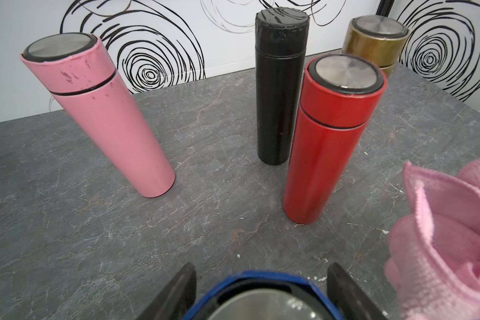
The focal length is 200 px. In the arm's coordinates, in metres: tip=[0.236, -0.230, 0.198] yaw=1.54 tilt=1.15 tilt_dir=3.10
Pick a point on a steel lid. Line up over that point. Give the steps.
Steel lid: at (375, 25)
Where the gripper would land: (257, 306)
Error right in the picture ≈ 0.124 m
Error up in the picture ≈ 0.222 m
Picture right, in the arm's axes = (cos(yaw), sin(yaw)) = (cos(1.54), sin(1.54)) = (0.031, 1.000)
Picture up, in the arm's axes = (-sin(yaw), cos(yaw)) = (-1.000, 0.031)
Move = error right × picture right + error up × picture up = 0.124 × (0.031, 1.000) + 0.222 × (-1.000, 0.031) = (-0.218, 0.131) m
Target = tip + move = (0.236, -0.230) + (-0.218, 0.131) = (0.018, -0.099) m
Distance to move = √((-0.218)² + 0.131²) = 0.254 m
Already lined up (within 0.02 m)? 0.254 ≥ 0.02, so no
